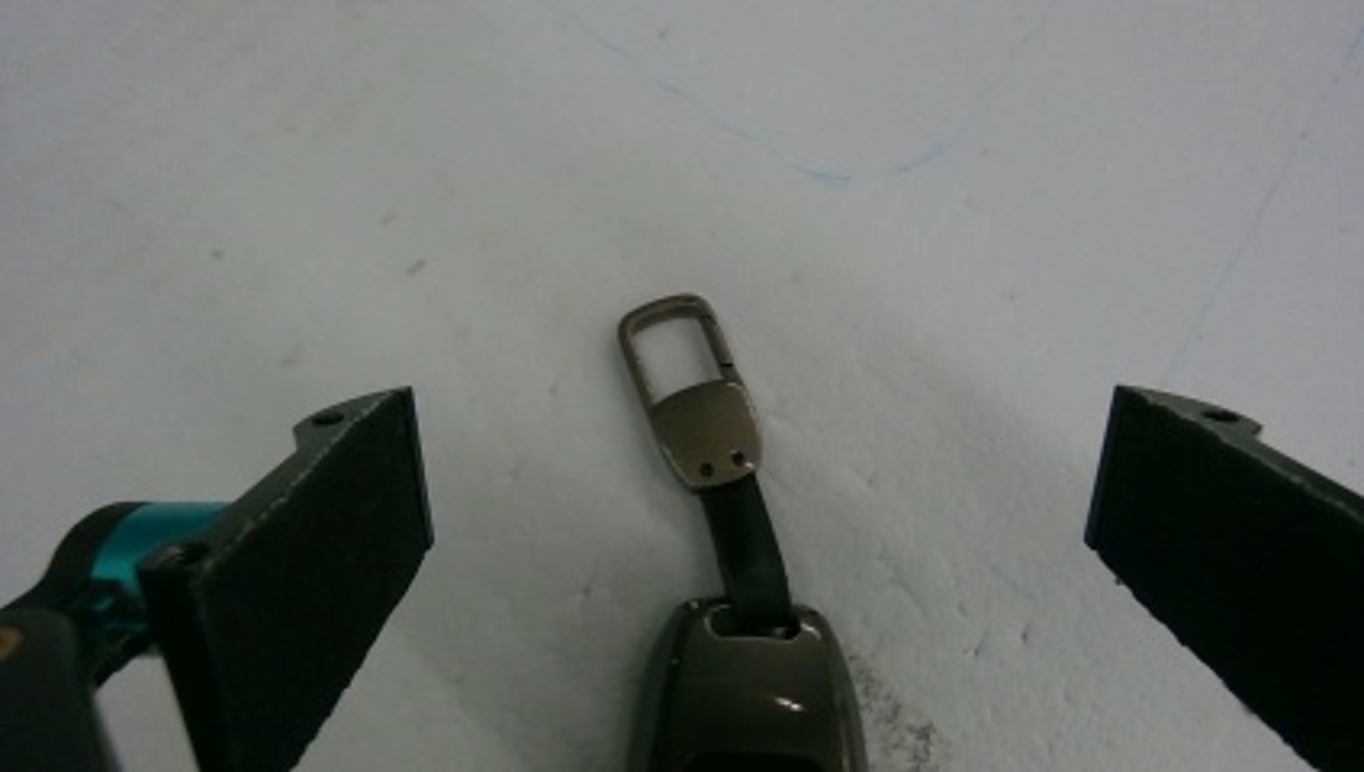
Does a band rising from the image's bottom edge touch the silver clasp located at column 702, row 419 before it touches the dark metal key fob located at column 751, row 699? No.
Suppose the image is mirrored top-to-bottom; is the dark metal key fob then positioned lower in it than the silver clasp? No.
